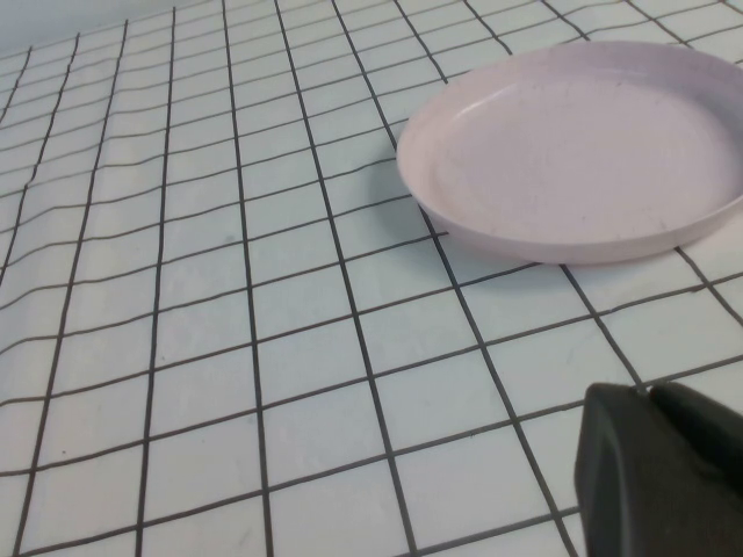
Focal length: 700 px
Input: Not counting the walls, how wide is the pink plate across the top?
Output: 6.9 in
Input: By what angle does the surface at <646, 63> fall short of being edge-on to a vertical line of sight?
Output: 44°
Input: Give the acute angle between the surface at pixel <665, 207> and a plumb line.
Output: 89°
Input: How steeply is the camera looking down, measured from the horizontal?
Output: 42°
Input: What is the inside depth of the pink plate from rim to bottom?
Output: 0.6 in
